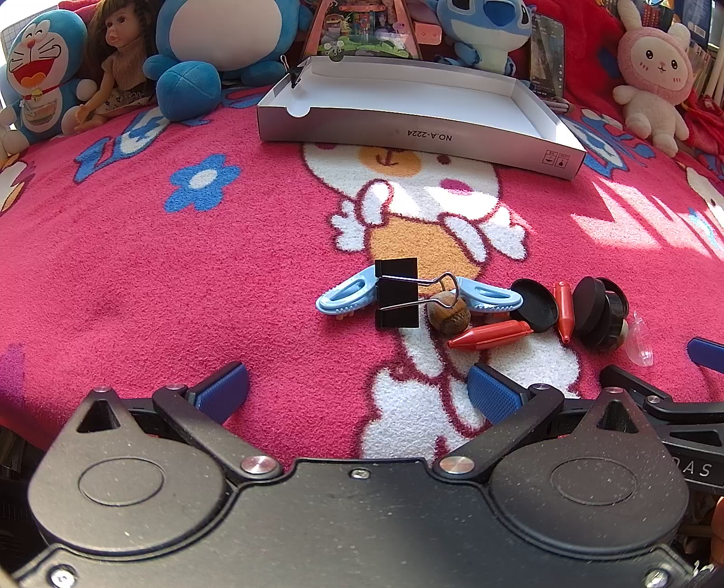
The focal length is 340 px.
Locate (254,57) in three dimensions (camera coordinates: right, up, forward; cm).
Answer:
(-13.9, 30.0, 35.7)

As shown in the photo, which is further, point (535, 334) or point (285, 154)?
point (285, 154)

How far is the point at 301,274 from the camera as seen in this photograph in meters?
0.183

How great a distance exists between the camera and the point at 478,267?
0.192m

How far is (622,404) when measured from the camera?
71 millimetres

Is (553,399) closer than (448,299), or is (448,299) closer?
(553,399)

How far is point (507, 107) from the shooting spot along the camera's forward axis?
0.372 metres

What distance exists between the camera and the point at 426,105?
34.5 centimetres

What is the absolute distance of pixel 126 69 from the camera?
0.332m

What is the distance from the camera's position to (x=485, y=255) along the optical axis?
198mm

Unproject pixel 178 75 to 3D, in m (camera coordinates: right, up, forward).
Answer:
(-0.195, 0.226, 0.274)

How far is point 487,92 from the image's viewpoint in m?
0.402

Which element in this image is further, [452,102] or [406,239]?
[452,102]

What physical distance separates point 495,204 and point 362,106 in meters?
0.191

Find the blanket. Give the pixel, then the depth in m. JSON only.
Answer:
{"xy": [180, 281], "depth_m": 0.176}

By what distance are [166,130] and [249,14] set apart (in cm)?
18.1

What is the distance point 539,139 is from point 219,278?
27.6 centimetres

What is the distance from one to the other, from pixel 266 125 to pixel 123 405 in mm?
253
